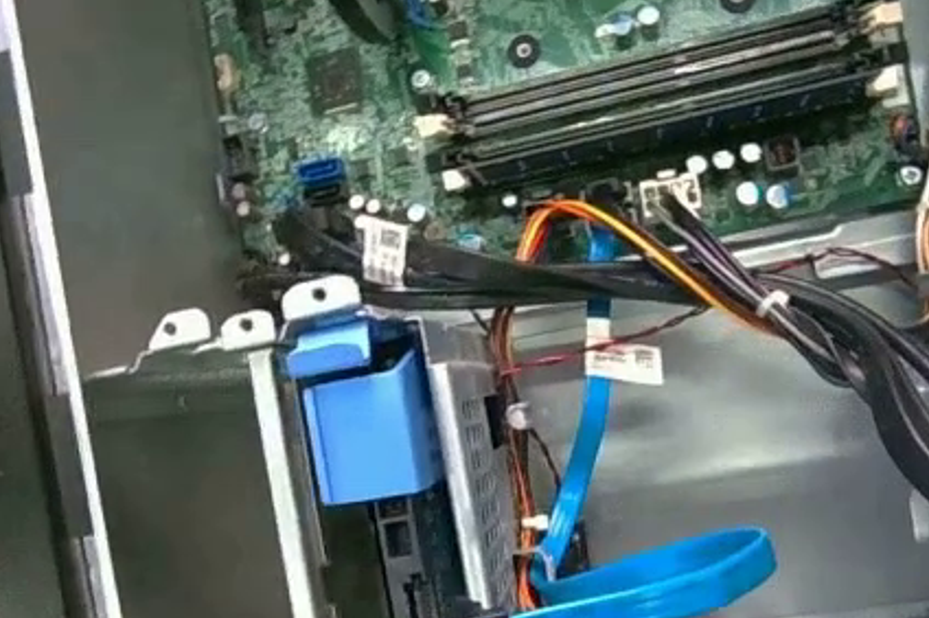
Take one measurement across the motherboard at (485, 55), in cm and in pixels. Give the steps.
Physical span ≈ 24.6 cm
Edges: (215, 68), (900, 36)
Span in the image = sqrt((900 - 215)^2 + (68 - 36)^2) = 686 px
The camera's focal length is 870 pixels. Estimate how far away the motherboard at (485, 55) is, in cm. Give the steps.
Distance from the camera = focal length * physical span / span in the image = 870 * 24.6 / 686 = 31.2 cm
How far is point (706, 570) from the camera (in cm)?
18.8
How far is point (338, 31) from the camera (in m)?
0.33
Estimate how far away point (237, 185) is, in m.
0.33
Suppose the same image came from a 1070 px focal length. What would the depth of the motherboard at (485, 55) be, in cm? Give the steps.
Distance from the camera = focal length * physical span / span in the image = 1070 * 24.6 / 686 = 38.4 cm
